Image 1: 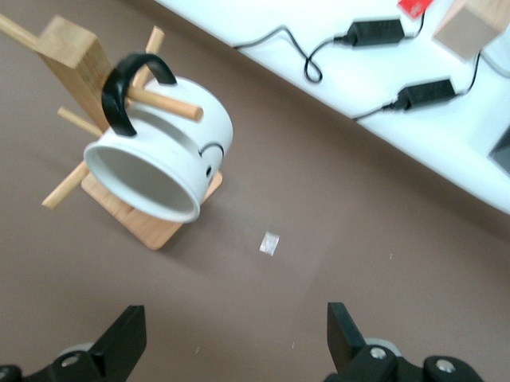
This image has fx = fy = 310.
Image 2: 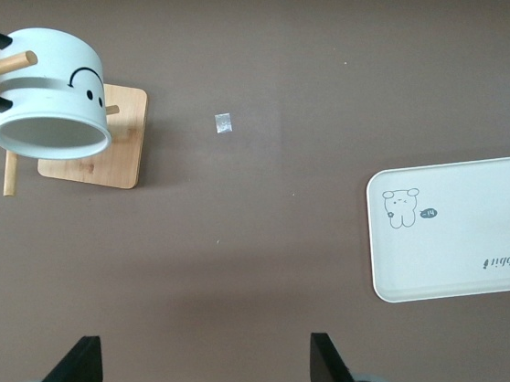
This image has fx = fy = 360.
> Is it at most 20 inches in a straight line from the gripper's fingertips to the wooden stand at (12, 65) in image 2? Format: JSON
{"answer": true}
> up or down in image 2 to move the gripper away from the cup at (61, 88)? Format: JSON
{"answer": "down"}
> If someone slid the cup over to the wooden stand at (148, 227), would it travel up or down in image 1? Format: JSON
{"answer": "down"}
